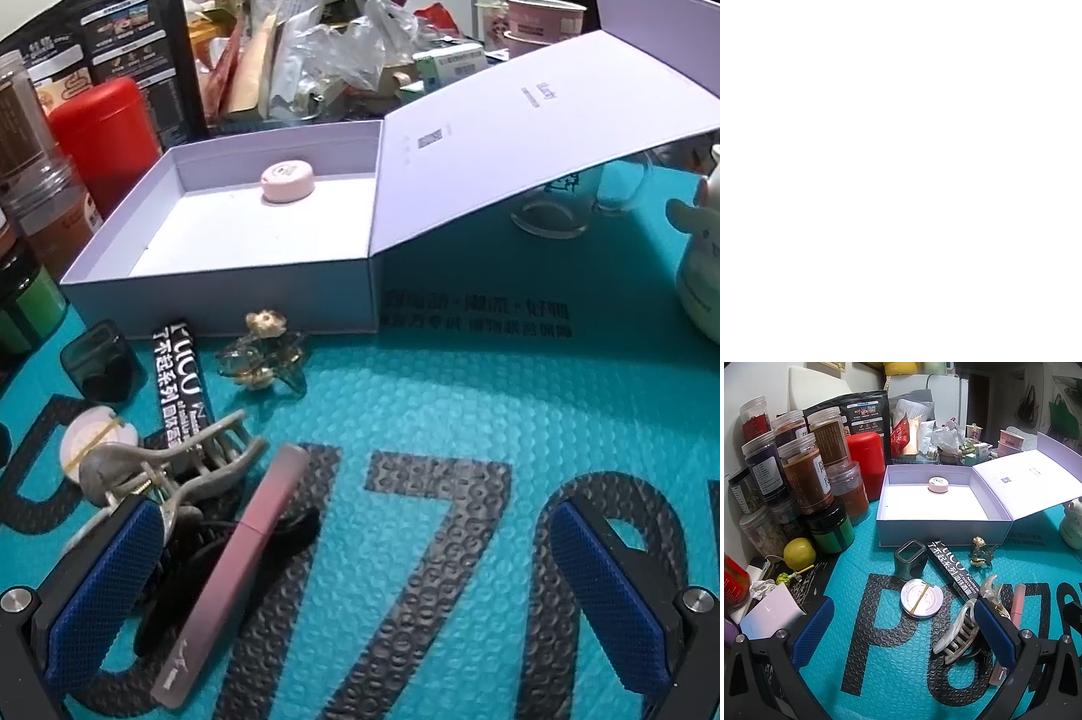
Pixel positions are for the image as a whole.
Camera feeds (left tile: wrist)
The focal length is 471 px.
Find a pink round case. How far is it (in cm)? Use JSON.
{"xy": [288, 180], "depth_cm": 40.2}
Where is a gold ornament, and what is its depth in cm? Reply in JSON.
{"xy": [264, 355], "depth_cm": 25.6}
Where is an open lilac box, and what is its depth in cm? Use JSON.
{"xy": [214, 304], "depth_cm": 28.7}
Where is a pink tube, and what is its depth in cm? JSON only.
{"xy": [238, 565], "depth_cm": 17.6}
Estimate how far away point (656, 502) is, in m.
0.20
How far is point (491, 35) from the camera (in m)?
0.70
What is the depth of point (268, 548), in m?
0.21
